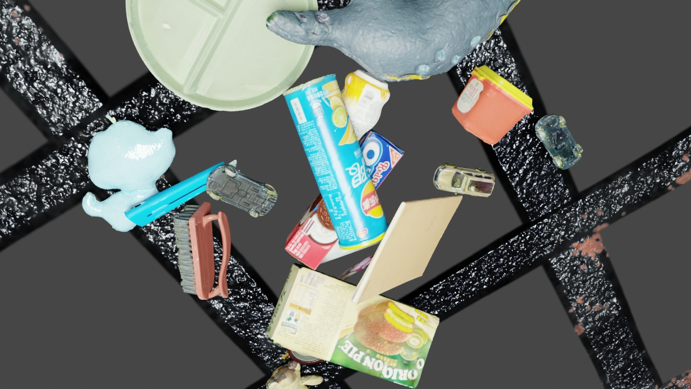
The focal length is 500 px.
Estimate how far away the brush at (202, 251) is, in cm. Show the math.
Opposite edges: (199, 205), (210, 299)
Actual size across the line of sight ≈ 13.5 cm
Apparent size = √((210 - 199)² + (299 - 205)²) = 95 px
Depth = focal length × actual size / apparent size = 500 × 13.5 / 95 = 71.1 cm
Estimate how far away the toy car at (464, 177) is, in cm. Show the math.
Opposite edges: (434, 175), (494, 186)
Actual size across the line of sight ≈ 9.1 cm
Apparent size = √((494 - 434)² + (186 - 175)²) = 61 px
Depth = focal length × actual size / apparent size = 500 × 9.1 / 61 = 74.6 cm
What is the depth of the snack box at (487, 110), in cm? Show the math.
Opposite edges: (471, 71), (530, 113)
Actual size across the line of sight ≈ 9.7 cm
Apparent size = √((530 - 471)² + (113 - 71)²) = 72 px
Depth = focal length × actual size / apparent size = 500 × 9.7 / 72 = 67.4 cm
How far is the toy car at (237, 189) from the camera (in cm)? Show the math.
Opposite edges: (212, 170), (269, 212)
Actual size across the line of sight ≈ 9.8 cm
Apparent size = √((269 - 212)² + (212 - 170)²) = 71 px
Depth = focal length × actual size / apparent size = 500 × 9.8 / 71 = 69.0 cm
